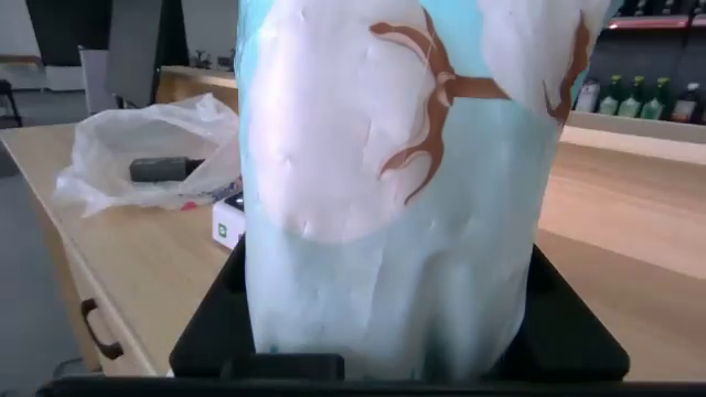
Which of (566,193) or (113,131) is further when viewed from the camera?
(113,131)

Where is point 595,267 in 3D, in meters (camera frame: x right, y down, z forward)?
(0.286, 0.079, 0.423)

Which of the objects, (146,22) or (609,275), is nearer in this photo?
(609,275)

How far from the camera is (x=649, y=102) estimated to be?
142.4 centimetres

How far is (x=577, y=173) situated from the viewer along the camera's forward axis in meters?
0.45

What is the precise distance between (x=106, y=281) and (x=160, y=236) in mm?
96

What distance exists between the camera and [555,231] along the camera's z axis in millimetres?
491

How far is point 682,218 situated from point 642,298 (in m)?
0.10

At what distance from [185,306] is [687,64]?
192.9cm

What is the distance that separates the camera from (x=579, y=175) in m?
0.45

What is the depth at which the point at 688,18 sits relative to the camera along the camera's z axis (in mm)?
1351

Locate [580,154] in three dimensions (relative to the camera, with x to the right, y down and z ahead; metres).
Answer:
(0.280, -0.055, 0.441)

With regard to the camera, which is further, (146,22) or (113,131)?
(146,22)

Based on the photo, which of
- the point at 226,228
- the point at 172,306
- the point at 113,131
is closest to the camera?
the point at 172,306

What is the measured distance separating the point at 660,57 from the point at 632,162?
151.7 centimetres

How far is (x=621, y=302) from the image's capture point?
369 millimetres

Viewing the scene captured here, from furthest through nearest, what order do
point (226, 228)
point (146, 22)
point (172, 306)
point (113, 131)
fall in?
1. point (146, 22)
2. point (113, 131)
3. point (226, 228)
4. point (172, 306)

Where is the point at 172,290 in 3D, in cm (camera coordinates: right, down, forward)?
(-18.8, 9.5, 38.2)

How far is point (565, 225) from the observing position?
1.576ft

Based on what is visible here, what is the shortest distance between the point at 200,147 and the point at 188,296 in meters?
0.45

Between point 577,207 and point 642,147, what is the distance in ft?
0.37

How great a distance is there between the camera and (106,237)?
0.47 meters

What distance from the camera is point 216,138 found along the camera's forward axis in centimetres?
73.1
